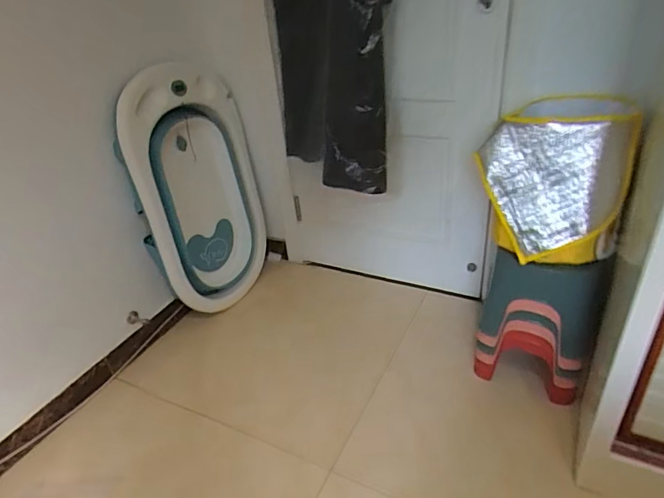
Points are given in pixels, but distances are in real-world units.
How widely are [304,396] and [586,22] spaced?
1.246 metres

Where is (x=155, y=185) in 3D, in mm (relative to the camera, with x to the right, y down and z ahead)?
(-535, -194, 1396)

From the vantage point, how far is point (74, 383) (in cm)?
129.8

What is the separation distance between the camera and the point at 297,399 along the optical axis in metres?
1.363

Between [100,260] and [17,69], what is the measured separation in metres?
0.606

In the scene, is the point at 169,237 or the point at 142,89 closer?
the point at 142,89

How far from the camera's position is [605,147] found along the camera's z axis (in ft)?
3.000

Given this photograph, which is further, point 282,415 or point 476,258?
point 476,258

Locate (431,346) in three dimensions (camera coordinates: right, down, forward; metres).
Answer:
(0.306, 0.298, 1.407)

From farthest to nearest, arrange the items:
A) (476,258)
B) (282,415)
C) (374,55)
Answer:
1. (476,258)
2. (282,415)
3. (374,55)

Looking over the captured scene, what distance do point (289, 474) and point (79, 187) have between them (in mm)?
951

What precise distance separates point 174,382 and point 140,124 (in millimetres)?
757

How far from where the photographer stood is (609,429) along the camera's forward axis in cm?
92.9

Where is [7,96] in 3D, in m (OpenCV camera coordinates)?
(-0.681, -0.320, 0.964)

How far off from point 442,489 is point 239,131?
126.4 centimetres

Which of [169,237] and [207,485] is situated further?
[169,237]

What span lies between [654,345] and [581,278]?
25.2 cm

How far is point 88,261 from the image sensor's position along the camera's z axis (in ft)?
4.423

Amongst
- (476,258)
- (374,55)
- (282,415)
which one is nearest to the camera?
(374,55)

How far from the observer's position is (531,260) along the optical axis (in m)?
1.042

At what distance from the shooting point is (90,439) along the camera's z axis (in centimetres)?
124.1

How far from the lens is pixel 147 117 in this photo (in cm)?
125.9

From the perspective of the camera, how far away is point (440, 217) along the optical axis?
145.8cm
